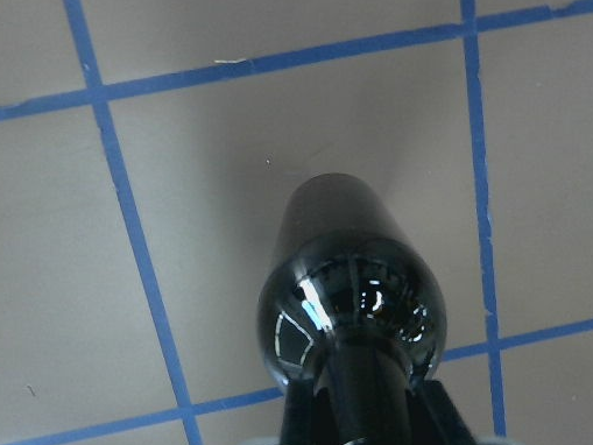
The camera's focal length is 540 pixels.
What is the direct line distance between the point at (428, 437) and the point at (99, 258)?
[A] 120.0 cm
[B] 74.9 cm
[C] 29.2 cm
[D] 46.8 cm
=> [C]
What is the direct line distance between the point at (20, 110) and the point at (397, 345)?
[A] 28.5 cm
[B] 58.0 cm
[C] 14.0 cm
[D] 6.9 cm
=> [A]
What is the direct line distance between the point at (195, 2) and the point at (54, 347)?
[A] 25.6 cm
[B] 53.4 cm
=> [A]
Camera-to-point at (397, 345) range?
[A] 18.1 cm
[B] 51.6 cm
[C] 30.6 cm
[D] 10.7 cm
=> [A]
